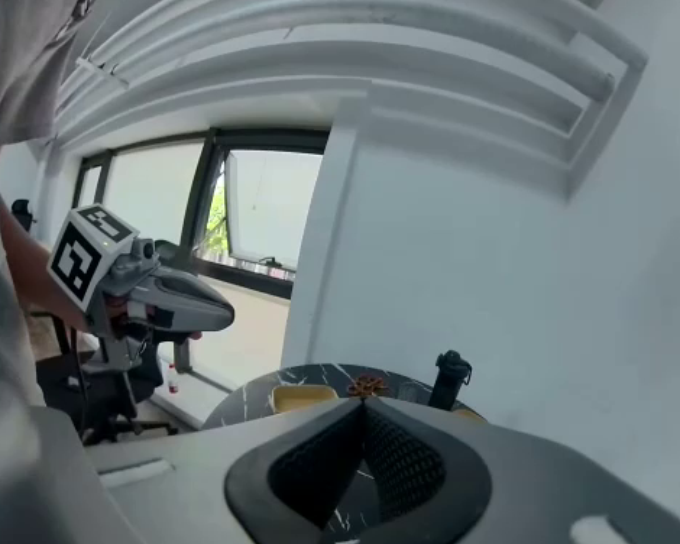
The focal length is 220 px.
[request] what depth is the point at (395,200) at
Round it.
[reply] approximately 80 cm
[request] Between the point at (447,274) and the point at (255,278), what's closest to the camera?
[reply] the point at (447,274)
[request] What depth would a depth sensor at the camera report for the point at (290,174)? Round it.
[reply] approximately 130 cm
[request] What's the camera depth reading for the point at (220,167)? Round it.
[reply] approximately 133 cm
[request] From this vantage point, how far off is the point at (196,353)? Round it.
[reply] approximately 139 cm
[request] Depth of the point at (258,211) from the viewer? Round it.
[reply] approximately 142 cm
[request] What's the straight distance from the point at (196,353) over to the point at (258,211)? Round it.
[reply] approximately 110 cm
[request] Give me the direct distance from the point at (395,200) to the point at (220,167). Round it.
[reply] approximately 122 cm
